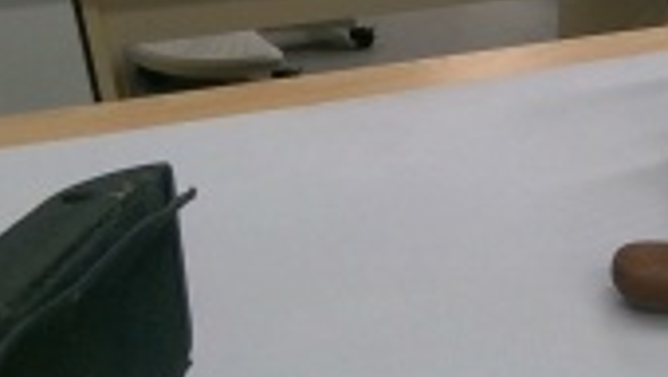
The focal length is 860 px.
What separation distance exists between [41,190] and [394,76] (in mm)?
225

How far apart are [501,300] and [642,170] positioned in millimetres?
119

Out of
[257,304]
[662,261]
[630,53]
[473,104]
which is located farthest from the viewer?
[630,53]

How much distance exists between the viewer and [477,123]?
0.434 m

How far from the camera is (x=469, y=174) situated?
0.386 metres

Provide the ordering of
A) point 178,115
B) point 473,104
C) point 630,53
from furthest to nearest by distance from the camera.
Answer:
point 630,53 > point 178,115 > point 473,104

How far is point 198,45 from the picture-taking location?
6.755 ft

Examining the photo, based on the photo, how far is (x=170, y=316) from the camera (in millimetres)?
93

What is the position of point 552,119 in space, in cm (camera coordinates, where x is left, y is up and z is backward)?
(-11.3, 3.6, -43.0)

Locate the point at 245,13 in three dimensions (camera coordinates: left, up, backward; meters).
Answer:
(0.147, 0.304, -1.512)

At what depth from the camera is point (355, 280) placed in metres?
0.321

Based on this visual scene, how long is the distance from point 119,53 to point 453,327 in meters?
1.294

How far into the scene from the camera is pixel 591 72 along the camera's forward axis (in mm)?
483

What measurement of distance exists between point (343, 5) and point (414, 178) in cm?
120.1

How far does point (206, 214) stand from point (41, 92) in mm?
1148

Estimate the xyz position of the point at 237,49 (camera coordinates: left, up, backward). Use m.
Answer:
(0.214, 0.325, -2.031)

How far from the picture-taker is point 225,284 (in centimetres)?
32.7

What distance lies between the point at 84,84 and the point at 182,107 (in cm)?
98.3

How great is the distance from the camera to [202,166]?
412 millimetres

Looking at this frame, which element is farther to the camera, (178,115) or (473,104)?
(178,115)

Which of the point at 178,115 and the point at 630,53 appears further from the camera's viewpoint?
the point at 630,53

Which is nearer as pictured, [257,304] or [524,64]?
[257,304]

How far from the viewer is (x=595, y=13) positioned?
65.74 inches
